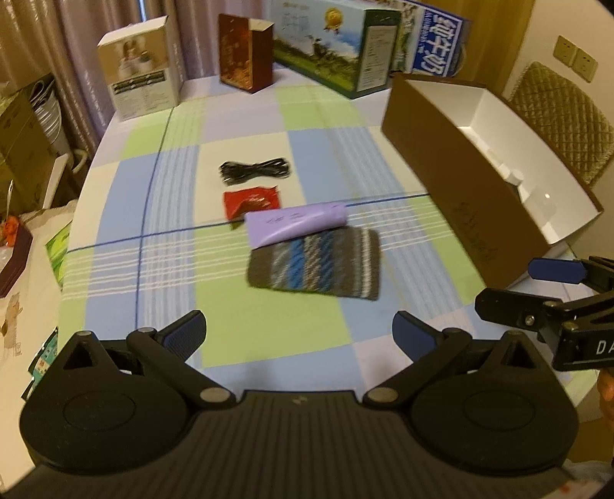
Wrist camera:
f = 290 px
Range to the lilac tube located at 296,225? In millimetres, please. Approximately 302 millimetres.
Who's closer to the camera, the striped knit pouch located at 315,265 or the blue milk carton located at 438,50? Should be the striped knit pouch.
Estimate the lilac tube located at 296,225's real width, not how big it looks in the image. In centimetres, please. Best guess: 3.3 centimetres.
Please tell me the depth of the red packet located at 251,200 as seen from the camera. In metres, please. Estimated at 0.327 metres.
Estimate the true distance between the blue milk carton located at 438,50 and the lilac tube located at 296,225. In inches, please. Somewhere around 21.2 inches.
